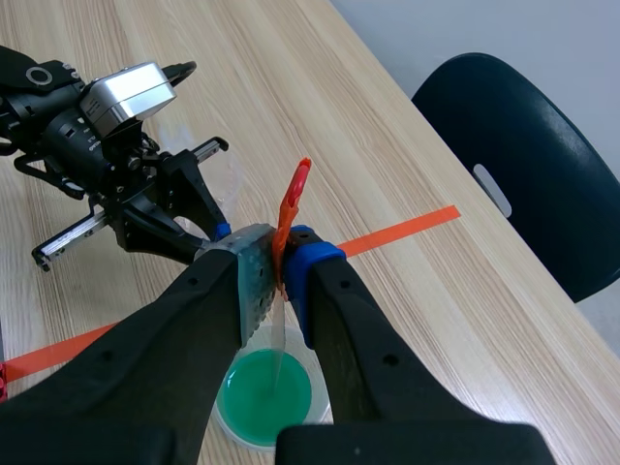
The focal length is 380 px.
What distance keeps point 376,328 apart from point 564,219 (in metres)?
0.56

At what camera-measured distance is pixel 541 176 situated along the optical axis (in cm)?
55.1

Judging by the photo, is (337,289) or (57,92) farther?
(57,92)

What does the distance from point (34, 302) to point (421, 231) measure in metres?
0.44

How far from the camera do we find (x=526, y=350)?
43.2 centimetres

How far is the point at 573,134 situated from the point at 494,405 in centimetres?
40.3

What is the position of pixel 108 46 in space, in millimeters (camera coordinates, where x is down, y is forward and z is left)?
(-287, 582, 322)

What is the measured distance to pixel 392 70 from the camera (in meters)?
0.95

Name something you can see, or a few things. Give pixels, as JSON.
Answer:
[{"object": "small clear cup", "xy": [228, 185]}]

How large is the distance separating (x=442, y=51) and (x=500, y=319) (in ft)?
2.29

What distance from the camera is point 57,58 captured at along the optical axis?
549mm

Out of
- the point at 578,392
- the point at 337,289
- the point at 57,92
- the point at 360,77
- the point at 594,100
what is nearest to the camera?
the point at 337,289

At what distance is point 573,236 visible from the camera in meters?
0.51

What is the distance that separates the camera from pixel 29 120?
23.2 cm

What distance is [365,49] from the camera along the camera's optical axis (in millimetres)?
689

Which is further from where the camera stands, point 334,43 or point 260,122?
point 334,43

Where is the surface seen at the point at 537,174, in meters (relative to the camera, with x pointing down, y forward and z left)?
(-0.082, 0.555, -0.327)

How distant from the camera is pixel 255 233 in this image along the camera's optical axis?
119 mm
